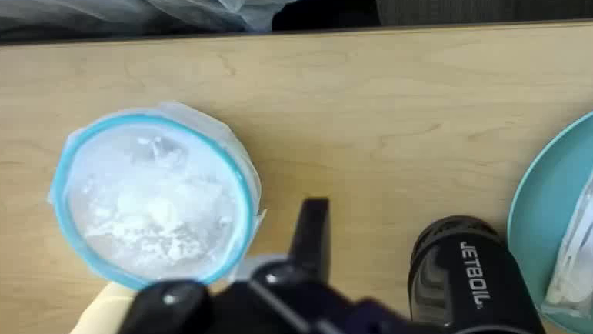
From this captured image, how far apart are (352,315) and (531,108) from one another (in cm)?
44.1

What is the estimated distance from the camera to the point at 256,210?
46.5cm

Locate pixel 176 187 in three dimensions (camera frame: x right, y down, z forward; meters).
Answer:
(-0.093, 0.016, 0.465)

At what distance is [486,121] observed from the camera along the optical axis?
49.0 centimetres

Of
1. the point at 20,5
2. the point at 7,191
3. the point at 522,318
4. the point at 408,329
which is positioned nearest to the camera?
the point at 408,329

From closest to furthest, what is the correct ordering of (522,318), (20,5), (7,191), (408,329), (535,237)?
(408,329), (522,318), (20,5), (535,237), (7,191)

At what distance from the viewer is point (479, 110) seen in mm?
487

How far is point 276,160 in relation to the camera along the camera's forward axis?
1.744ft

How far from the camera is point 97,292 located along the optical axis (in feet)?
1.996

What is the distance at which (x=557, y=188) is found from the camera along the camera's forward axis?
50.5cm

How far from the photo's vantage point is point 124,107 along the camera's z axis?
530mm

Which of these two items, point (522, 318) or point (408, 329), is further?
point (522, 318)

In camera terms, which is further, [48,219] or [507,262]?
[48,219]

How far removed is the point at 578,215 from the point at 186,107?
37.2cm

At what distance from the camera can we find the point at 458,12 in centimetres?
122.9

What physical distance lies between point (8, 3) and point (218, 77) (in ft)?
0.548

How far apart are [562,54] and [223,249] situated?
0.332m

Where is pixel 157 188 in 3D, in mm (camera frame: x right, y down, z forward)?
(-109, 17, 470)

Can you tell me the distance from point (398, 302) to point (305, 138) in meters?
0.200

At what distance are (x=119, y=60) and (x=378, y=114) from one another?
229 millimetres

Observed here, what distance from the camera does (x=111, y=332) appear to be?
0.513 meters

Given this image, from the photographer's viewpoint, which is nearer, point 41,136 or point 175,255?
point 175,255

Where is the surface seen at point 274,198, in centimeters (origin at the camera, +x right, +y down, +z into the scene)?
(-1.9, 3.0, 54.8)
